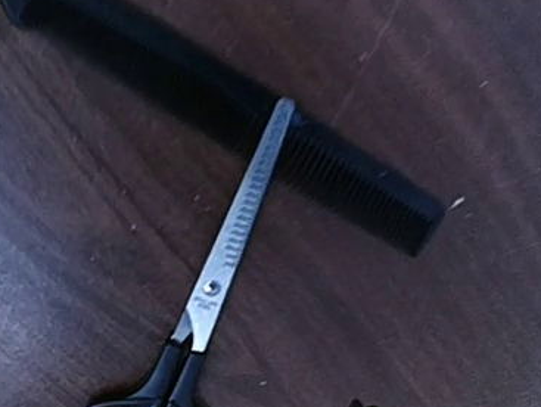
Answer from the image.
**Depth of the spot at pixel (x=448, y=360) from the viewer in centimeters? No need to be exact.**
roughly 22cm

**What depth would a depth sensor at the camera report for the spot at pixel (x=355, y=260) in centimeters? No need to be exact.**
roughly 19cm

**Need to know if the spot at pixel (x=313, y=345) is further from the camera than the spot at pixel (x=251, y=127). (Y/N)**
Y

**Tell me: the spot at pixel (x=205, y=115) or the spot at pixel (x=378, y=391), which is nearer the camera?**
the spot at pixel (x=205, y=115)

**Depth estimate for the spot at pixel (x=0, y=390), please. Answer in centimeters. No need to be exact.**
roughly 16cm

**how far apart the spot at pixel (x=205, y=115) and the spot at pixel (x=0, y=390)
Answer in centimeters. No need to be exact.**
roughly 13cm

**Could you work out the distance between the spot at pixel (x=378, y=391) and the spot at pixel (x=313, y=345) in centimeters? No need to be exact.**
roughly 4cm

